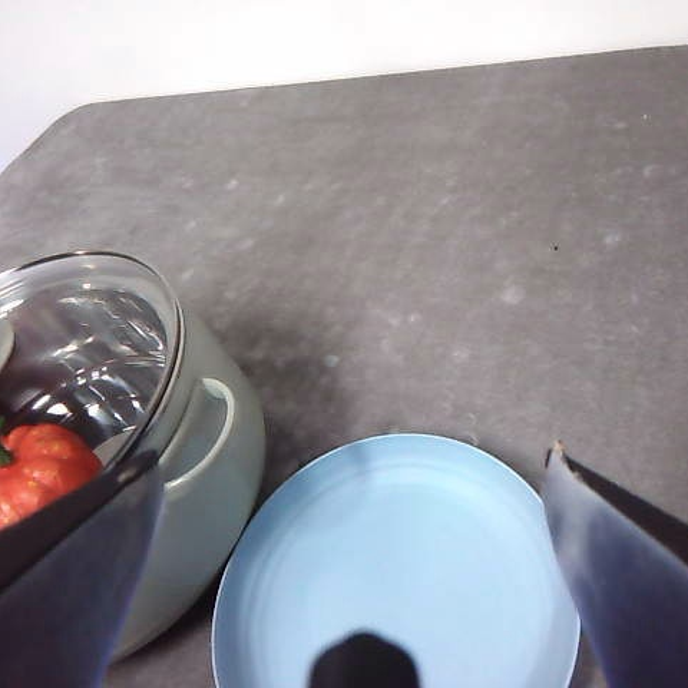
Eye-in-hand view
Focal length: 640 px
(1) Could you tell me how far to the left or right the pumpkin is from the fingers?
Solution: For the pumpkin: 7.4 in left.
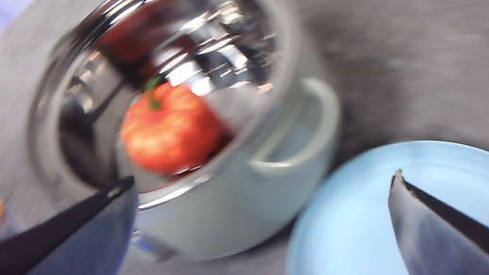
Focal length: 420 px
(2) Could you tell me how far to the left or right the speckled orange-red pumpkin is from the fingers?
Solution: For the speckled orange-red pumpkin: 2.9 in left.
